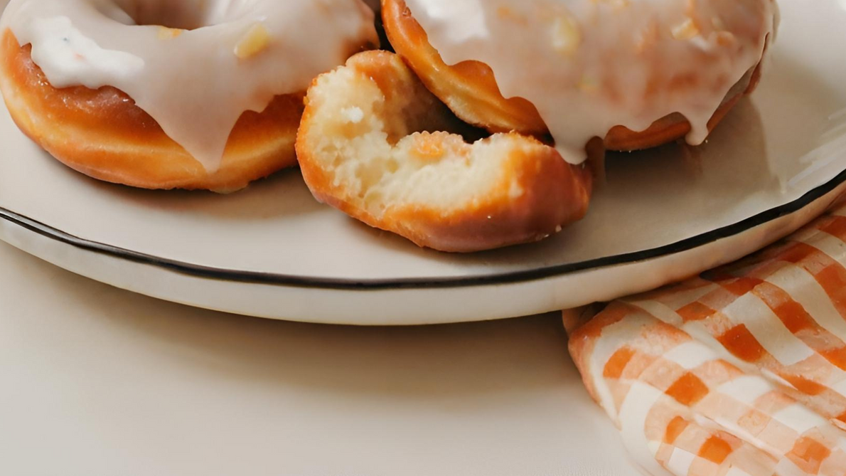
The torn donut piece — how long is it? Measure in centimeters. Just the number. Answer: 6.0
